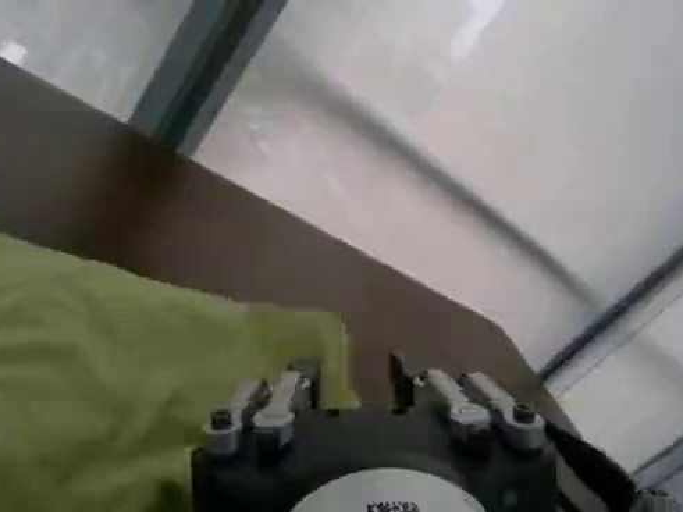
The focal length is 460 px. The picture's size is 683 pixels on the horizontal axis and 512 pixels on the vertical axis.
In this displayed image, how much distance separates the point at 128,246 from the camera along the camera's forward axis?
0.349 meters

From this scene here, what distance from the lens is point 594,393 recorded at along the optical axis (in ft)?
4.941

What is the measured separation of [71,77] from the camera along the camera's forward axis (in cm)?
61.8

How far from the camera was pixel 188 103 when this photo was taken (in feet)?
2.214

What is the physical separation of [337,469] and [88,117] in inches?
18.55

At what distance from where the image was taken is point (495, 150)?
906 millimetres

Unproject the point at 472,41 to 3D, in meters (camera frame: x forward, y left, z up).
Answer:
(0.762, -0.216, 0.355)

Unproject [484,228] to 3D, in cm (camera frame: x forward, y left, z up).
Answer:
(101.8, -31.7, 6.0)

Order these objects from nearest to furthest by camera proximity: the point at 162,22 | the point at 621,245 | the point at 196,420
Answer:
the point at 196,420 < the point at 162,22 < the point at 621,245

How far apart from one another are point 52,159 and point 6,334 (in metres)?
0.215

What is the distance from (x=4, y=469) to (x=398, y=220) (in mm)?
811

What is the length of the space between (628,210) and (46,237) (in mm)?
1216

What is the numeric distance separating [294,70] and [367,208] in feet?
0.974

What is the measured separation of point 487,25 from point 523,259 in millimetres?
563

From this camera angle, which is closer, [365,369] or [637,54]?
[365,369]

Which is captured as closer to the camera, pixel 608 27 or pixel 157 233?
pixel 157 233

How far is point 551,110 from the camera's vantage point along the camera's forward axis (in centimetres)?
88.6

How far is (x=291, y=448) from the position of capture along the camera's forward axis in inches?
5.16

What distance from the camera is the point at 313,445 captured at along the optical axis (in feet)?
0.428

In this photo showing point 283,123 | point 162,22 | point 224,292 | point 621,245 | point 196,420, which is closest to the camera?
point 196,420

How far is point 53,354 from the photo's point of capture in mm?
214

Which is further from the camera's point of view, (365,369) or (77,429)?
(365,369)

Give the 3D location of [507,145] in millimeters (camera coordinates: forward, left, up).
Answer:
(907, -326, 218)
